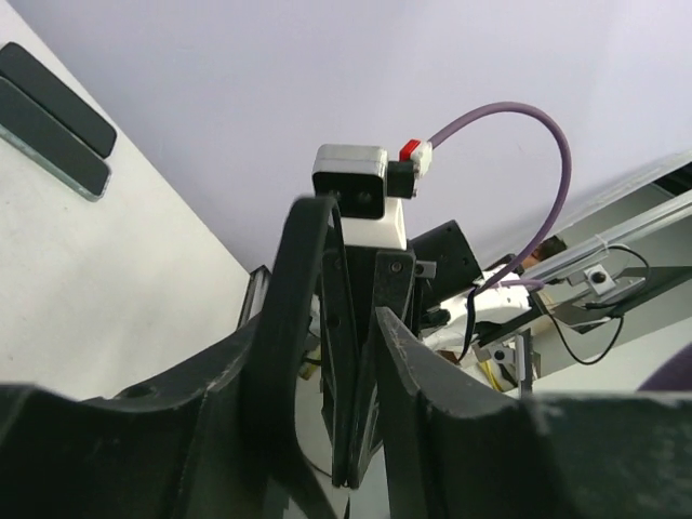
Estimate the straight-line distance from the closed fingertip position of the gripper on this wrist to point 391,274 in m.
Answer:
0.096

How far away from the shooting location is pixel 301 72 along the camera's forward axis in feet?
2.207

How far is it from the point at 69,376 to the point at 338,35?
58.5 cm

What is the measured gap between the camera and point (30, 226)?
0.418m

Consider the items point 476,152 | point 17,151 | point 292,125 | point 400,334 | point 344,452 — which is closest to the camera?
point 400,334

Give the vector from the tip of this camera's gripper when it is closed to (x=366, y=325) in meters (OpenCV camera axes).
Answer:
(0.017, 0.017, 0.086)

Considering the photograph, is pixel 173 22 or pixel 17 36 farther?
pixel 173 22

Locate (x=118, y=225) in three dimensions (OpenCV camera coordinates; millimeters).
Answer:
(-284, -49, 532)

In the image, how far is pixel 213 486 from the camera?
0.072 meters

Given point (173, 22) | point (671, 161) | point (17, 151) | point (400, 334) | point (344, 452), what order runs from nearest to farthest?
point (400, 334) → point (344, 452) → point (17, 151) → point (173, 22) → point (671, 161)

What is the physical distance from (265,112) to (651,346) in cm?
261.4

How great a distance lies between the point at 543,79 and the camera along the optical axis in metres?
0.736

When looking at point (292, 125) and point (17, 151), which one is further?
point (292, 125)

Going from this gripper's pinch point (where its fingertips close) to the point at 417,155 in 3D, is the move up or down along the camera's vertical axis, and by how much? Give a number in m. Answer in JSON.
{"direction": "up", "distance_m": 0.080}

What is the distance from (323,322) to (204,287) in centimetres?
45.3

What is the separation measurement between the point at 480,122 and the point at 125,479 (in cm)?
81.1

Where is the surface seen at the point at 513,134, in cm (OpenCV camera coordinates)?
(31.3, -24.0, 78.2)

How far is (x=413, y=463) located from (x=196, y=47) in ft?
2.327

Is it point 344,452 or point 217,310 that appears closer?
point 344,452

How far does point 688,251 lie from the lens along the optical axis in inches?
110.64

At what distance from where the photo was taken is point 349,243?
0.859 ft

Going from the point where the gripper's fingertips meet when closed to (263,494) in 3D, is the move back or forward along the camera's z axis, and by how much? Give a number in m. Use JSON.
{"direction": "back", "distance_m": 0.044}

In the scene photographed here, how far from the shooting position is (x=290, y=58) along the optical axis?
659 millimetres

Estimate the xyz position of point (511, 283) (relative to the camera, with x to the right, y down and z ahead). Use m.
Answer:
(0.204, 0.024, 0.515)

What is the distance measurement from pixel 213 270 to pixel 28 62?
13.92 inches

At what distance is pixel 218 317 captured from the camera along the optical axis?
0.634m

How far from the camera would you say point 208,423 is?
68mm
